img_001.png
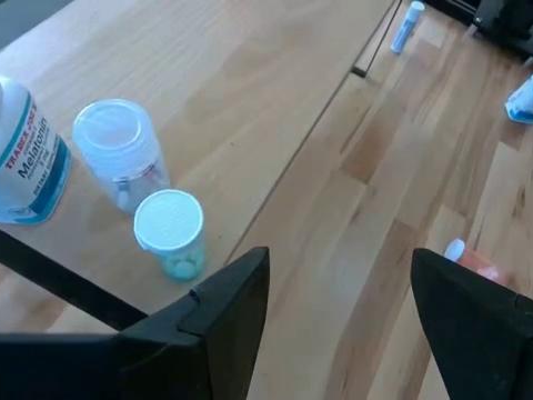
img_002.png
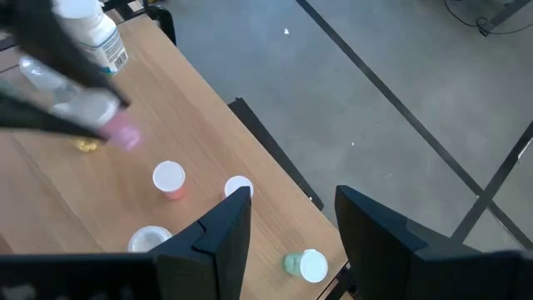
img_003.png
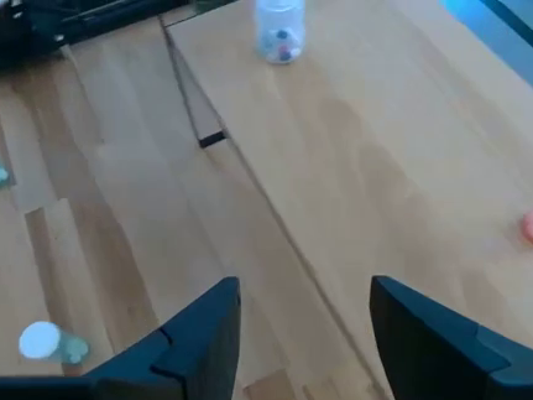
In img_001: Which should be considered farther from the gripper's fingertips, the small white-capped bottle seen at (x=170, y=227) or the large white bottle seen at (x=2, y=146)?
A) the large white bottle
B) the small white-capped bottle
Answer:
A
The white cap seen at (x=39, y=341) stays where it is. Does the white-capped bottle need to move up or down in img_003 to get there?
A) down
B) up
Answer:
A
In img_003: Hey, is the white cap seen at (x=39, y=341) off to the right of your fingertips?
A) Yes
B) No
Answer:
B
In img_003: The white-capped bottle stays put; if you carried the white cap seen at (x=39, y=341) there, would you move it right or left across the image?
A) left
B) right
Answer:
B
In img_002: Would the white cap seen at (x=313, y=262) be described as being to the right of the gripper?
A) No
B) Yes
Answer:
B
